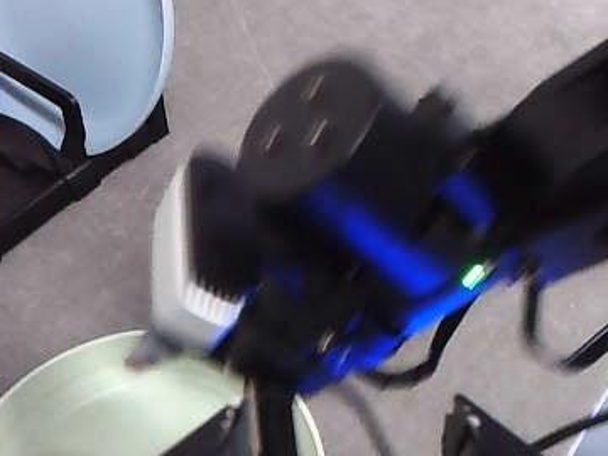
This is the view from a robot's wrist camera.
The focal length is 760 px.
Which one is closer to the lens, the point at column 191, row 93 or the point at column 274, row 244, in this image?
the point at column 274, row 244

From this vantage point, how far off is the point at column 274, row 238, in centimeters?
25.9 centimetres

Check whether the point at column 517, row 173 lies at a greater depth than the point at column 382, row 453.
no

